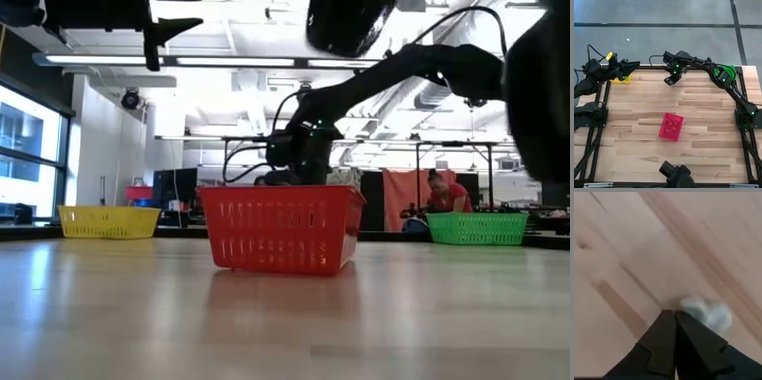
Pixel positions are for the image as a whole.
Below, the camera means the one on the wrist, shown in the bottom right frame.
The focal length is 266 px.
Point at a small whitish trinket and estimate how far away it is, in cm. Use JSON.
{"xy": [706, 314], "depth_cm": 10.8}
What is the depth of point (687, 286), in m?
0.108
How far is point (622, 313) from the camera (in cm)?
12.1
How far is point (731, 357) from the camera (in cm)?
6.7
